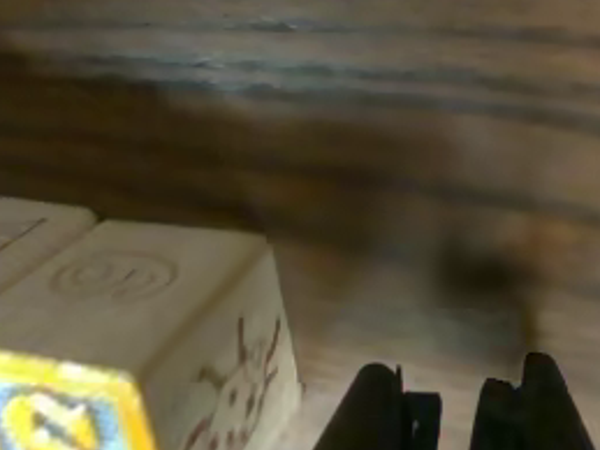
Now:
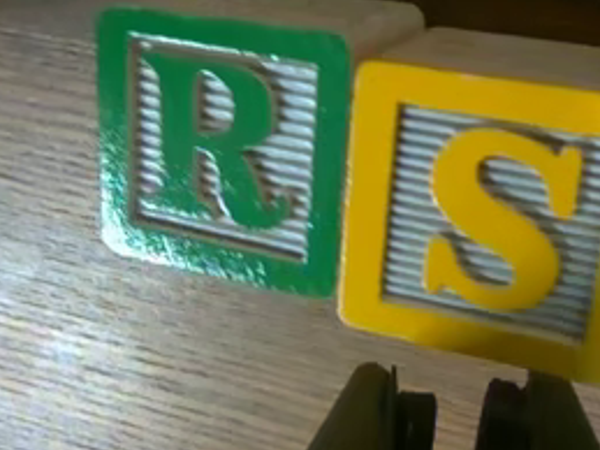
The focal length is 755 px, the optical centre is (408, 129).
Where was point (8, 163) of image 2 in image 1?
out of view
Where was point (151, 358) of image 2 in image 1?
out of view
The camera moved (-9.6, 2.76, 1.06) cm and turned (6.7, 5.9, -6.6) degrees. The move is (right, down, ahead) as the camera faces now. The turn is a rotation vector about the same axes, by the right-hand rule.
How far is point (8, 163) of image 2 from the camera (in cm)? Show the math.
In image 1: out of view, so can't triangulate
Estimated depth ≈ 13.1 cm
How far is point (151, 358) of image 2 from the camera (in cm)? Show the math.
In image 1: out of view, so can't triangulate
Estimated depth ≈ 13.3 cm
